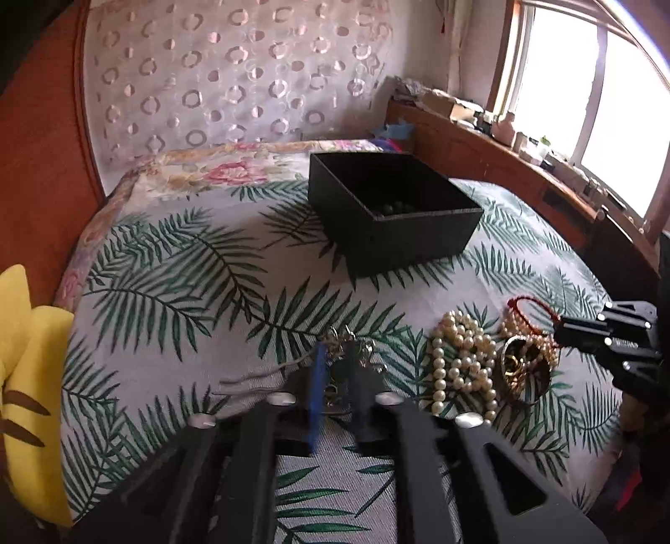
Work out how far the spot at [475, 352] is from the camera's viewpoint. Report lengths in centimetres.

16.2

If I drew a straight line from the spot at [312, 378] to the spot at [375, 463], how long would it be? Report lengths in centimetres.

7.1

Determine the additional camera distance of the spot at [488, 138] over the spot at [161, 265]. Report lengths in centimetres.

103.7

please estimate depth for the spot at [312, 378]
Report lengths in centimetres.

9.3

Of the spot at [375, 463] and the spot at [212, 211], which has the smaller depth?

spot at [375, 463]

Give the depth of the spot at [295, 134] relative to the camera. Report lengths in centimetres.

179.9

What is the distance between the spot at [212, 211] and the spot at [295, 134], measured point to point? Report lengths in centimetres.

192.7

